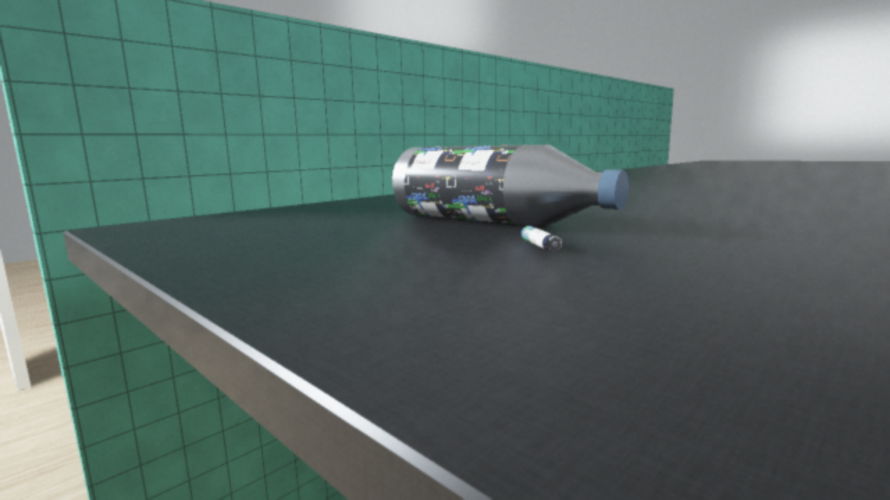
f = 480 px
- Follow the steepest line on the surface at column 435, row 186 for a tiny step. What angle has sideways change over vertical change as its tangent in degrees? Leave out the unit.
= 1
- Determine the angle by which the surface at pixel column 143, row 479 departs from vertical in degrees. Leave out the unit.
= 0
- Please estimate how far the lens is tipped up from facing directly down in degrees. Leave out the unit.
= 78
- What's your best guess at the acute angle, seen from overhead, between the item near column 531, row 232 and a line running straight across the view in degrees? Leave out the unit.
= 76
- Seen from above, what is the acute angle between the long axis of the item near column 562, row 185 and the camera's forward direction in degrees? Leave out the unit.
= 51
